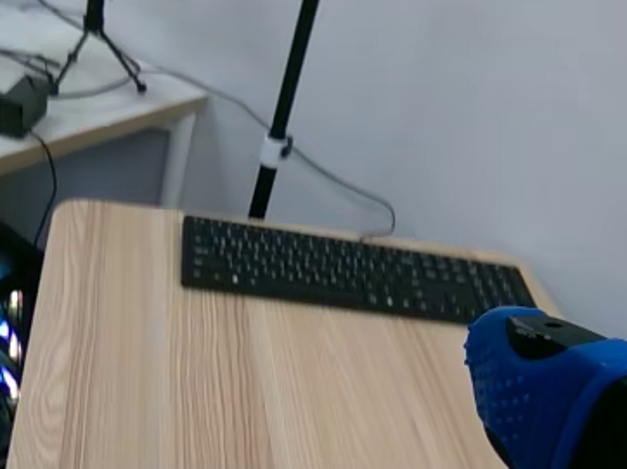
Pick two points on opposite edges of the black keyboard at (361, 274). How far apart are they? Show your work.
Physical size ~ 40.6 cm
Opposite edges: (182, 250), (532, 298)
Apparent size = sqrt((532 - 182)**2 + (298 - 250)**2) = 353 px
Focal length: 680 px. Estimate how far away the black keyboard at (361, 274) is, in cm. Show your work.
Depth = focal length * physical size / apparent size = 680 * 40.6 / 353 = 78.2 cm
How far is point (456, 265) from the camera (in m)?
0.794
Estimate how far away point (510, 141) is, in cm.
81.5
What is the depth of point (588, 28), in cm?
71.8
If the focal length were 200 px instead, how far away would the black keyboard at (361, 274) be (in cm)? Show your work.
Depth = focal length * physical size / apparent size = 200 * 40.6 / 353 = 23.0 cm
